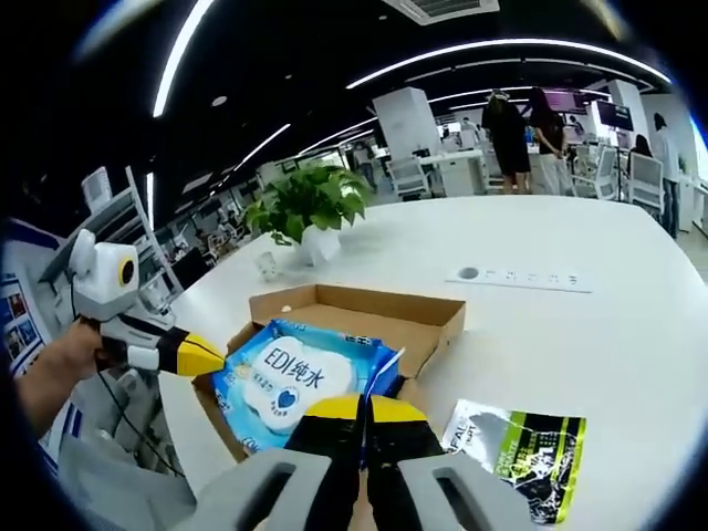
### Could you tell me how far apart the spot at pixel (191, 425) and the spot at pixel (513, 395) really are? Tell me briefly.
Roughly 0.520 m in a straight line.

### What distance separates the spot at pixel (191, 425) from the camera? Tell me briefly.
0.291 m or so.

### i need the depth for the spot at pixel (513, 395)
Tell me briefly.
Roughly 0.203 m.

### does the spot at pixel (461, 206) sit closer to the lens than the spot at pixel (235, 229) does
(Y/N)
Y

### So how much further back is the spot at pixel (423, 208) than the spot at pixel (221, 337), then? Tell me briefly.
Estimated 0.356 m.

### What's the depth to the spot at pixel (379, 121)? Tell me briefly.
That's 4.567 m.

### How far apart are the spot at pixel (461, 206) and the spot at pixel (423, 208) in real space, point to point? Tell me briefly.
It's about 0.167 m.

